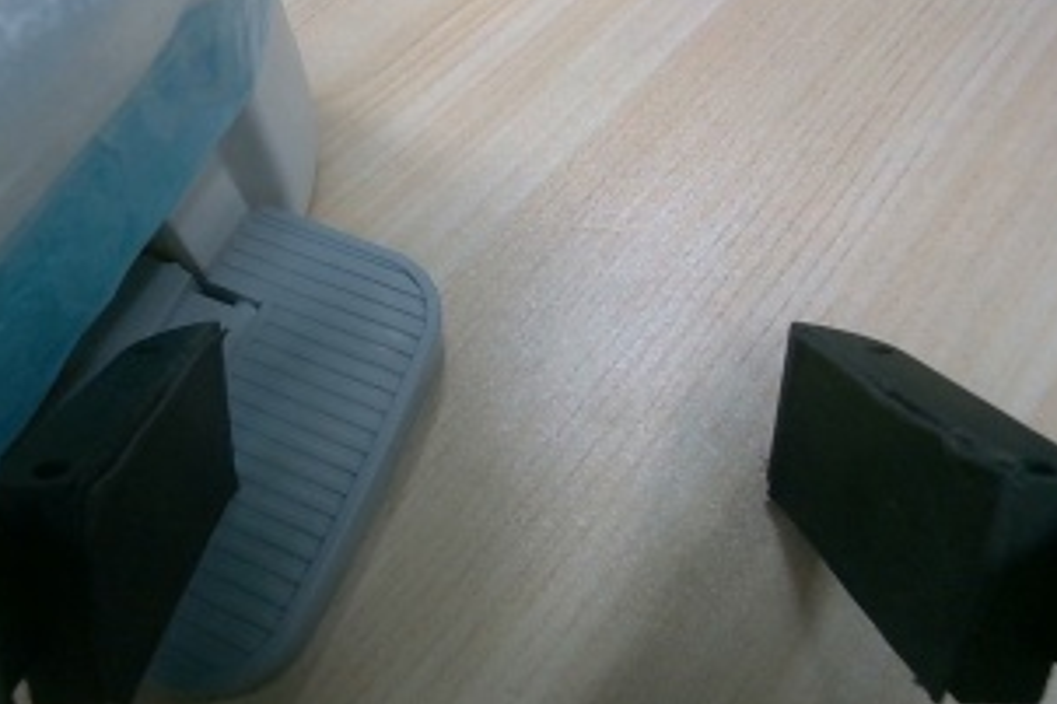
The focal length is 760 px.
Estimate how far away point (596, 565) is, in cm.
10.4
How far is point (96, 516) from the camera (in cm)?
6.2
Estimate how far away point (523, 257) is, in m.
0.133
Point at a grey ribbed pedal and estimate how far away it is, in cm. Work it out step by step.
Location: (334, 341)
Endpoints: (268, 679), (336, 236)
Size in pixels = √((336 - 268)² + (679 - 236)²) = 448 px
True size ≈ 6.5 cm
Depth = focal length · true size / size in pixels = 760 · 6.5 / 448 = 11.0 cm
